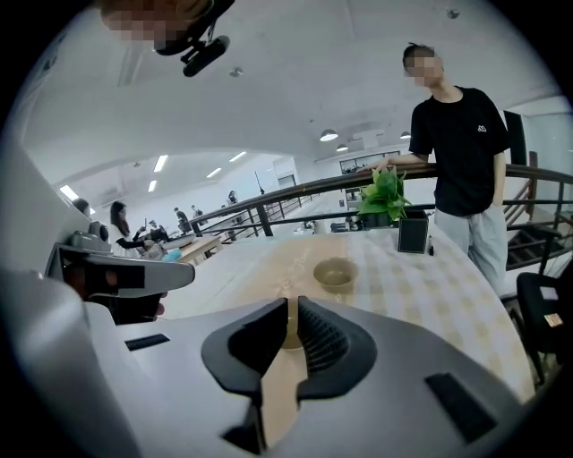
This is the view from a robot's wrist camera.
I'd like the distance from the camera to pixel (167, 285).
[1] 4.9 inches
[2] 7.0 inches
1
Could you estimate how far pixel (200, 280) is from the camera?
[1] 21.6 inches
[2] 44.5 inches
1
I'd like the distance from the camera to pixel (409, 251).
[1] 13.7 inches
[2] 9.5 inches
1
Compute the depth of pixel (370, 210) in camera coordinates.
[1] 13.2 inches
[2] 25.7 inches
1
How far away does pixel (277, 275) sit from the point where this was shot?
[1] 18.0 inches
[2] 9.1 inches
1
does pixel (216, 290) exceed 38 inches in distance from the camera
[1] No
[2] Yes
1
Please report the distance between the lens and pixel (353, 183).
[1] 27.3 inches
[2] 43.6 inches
1
